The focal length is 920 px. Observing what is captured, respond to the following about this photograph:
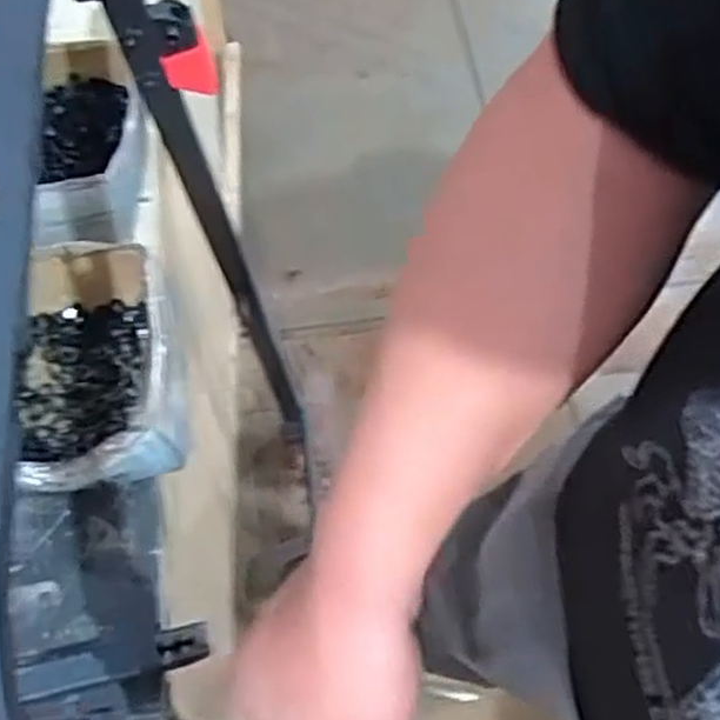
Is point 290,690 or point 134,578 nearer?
point 290,690

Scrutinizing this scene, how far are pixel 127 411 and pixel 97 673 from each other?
0.545ft

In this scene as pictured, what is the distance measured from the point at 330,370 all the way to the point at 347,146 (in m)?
0.486

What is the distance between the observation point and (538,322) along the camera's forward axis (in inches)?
14.97

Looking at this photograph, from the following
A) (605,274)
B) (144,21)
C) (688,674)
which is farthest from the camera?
(144,21)

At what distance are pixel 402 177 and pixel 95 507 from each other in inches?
47.50

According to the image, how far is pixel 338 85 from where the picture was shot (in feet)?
5.638

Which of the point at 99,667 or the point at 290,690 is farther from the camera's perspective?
the point at 99,667

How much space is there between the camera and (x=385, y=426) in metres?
0.400

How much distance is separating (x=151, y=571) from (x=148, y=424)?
0.103 meters

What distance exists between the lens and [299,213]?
162.1cm

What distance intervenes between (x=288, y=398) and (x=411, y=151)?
25.38 inches

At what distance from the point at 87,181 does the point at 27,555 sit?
25.8 centimetres

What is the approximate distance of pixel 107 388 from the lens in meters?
0.645

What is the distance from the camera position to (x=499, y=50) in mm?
1857

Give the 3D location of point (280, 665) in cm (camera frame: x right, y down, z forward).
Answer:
(-3.6, 13.0, 42.0)

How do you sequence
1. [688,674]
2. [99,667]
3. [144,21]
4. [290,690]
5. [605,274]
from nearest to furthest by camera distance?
[688,674]
[605,274]
[290,690]
[99,667]
[144,21]

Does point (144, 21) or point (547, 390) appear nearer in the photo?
point (547, 390)

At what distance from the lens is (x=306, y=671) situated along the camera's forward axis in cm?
41.8

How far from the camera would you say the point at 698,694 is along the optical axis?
1.007ft

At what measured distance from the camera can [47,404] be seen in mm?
648

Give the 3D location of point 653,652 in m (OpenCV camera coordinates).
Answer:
(0.095, 0.094, 0.330)

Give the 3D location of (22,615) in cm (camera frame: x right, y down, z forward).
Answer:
(-21.4, 15.9, 59.2)
